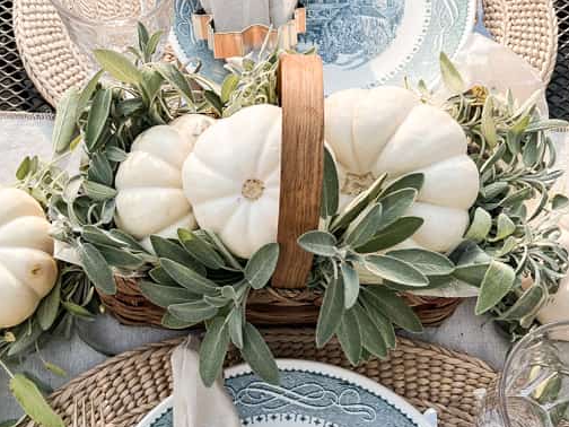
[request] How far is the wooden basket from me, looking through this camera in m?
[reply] I'd estimate 0.735 metres.
